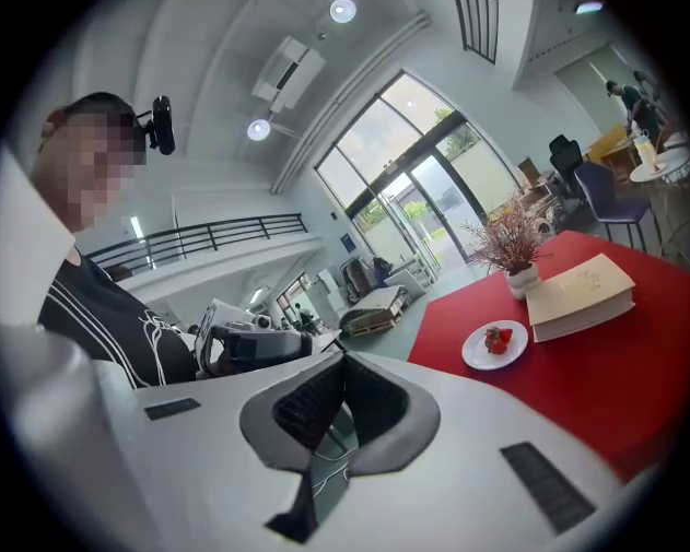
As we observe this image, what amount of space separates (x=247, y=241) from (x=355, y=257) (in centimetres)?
259.2

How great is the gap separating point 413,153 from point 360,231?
2228 millimetres

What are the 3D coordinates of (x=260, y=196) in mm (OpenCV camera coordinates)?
(-2424, -2281, 4163)

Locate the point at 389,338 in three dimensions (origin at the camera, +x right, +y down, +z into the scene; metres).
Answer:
(0.700, 0.981, 2.452)

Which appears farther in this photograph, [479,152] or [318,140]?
[318,140]

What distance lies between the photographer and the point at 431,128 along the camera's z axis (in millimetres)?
2484

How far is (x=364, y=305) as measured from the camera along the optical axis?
3039 millimetres

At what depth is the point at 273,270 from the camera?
15.123 ft

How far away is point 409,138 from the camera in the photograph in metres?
2.823

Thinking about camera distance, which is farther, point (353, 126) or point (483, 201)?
point (353, 126)

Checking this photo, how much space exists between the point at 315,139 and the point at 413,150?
2509 millimetres

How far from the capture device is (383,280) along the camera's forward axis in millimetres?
3542

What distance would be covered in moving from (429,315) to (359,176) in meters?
4.040

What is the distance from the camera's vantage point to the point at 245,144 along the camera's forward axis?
3.410m

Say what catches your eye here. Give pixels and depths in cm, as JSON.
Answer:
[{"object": "plate", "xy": [494, 344], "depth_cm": 26.4}]

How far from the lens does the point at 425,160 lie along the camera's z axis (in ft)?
9.263

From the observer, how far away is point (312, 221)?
464.5 centimetres

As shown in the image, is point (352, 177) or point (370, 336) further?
point (352, 177)
